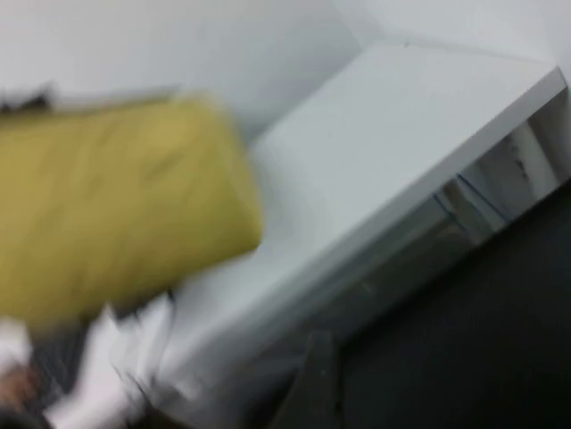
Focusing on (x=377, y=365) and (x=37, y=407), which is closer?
(x=377, y=365)

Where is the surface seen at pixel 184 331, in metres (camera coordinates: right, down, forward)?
(-0.138, 0.159, 0.787)

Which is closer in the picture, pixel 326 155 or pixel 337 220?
pixel 337 220

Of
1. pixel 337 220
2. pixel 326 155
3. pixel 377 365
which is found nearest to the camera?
pixel 377 365

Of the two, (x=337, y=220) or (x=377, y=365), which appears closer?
(x=377, y=365)

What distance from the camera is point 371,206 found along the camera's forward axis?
754mm

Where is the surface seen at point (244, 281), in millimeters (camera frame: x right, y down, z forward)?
(-51, 88, 801)

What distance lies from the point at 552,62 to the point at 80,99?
3.384 ft

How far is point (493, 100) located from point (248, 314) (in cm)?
45.7

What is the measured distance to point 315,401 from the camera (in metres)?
0.085

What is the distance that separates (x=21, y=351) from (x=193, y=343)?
46.5 cm

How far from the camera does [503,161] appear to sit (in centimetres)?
87.9

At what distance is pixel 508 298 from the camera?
0.612 m

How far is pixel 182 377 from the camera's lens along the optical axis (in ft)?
2.497

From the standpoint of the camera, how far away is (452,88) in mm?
860

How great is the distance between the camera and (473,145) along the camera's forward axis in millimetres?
744

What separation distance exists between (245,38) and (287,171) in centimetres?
48.6

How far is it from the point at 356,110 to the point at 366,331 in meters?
0.475

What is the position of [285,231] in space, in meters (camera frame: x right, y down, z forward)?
(0.010, 0.014, 0.850)

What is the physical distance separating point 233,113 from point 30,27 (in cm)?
50.0

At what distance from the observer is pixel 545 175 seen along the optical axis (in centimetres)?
86.1

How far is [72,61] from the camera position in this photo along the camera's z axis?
127.8 cm

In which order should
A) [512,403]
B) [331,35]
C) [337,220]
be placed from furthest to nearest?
[331,35]
[337,220]
[512,403]
